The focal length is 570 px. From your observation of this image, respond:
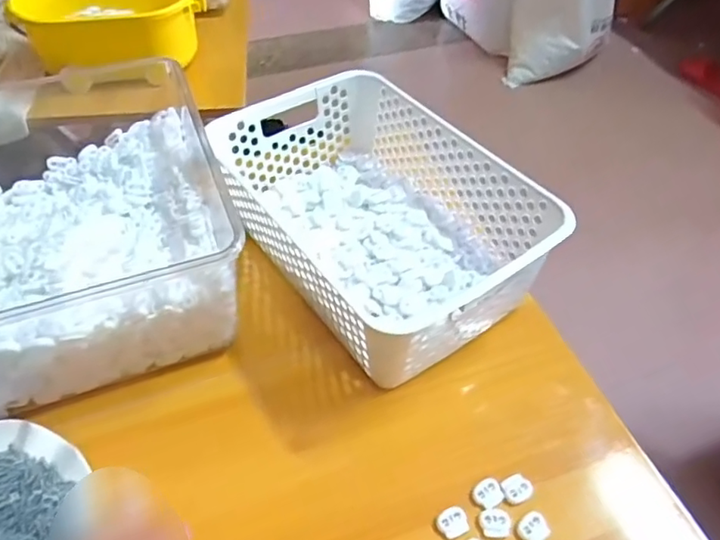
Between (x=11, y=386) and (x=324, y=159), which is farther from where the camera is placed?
(x=324, y=159)

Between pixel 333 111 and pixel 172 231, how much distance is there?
0.227 m

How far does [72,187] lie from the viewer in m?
0.574

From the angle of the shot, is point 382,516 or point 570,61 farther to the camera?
point 570,61

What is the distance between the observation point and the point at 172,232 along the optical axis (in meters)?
0.516

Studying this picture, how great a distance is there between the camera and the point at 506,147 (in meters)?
2.086

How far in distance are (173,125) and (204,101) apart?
1.479 feet

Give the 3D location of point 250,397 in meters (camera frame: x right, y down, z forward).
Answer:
(-0.093, 0.108, 0.483)

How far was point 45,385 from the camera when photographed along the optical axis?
1.449ft

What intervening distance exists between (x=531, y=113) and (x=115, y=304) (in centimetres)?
183.2

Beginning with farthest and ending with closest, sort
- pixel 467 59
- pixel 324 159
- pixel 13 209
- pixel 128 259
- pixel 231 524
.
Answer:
pixel 467 59, pixel 324 159, pixel 13 209, pixel 128 259, pixel 231 524

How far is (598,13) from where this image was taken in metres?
1.604

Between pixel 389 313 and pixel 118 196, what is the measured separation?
286 mm

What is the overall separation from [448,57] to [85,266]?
1.797 meters

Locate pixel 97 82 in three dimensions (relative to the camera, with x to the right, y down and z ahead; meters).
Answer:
(-0.365, -0.262, 0.794)

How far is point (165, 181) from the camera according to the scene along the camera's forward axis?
0.557m

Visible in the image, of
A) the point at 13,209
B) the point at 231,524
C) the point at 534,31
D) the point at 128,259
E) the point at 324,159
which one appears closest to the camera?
the point at 231,524

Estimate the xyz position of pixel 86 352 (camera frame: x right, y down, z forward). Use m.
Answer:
(-0.207, 0.062, 0.431)

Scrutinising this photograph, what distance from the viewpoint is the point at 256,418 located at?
47.0 centimetres

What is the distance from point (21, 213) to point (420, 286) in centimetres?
39.0

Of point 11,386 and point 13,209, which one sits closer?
point 11,386

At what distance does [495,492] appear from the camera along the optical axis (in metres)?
0.425

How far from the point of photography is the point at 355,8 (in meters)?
2.066
